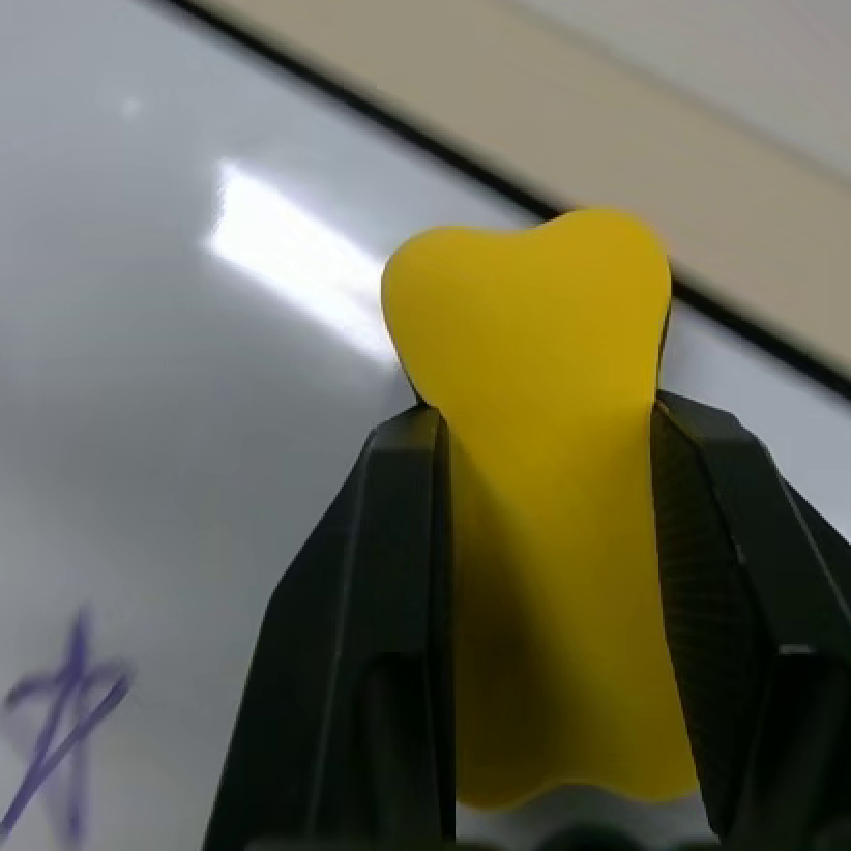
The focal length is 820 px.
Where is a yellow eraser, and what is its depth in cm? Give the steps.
Position in the image: (537, 458)
Endpoints: (522, 229), (552, 788)
Span in pixels = √((552 - 522)² + (788 - 229)²) = 560 px
Physical span ≈ 6.5 cm
Distance = focal length · physical span / span in pixels = 820 · 6.5 / 560 = 9.5 cm
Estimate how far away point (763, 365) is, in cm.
12.0
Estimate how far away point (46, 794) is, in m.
0.118
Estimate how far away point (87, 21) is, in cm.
13.8
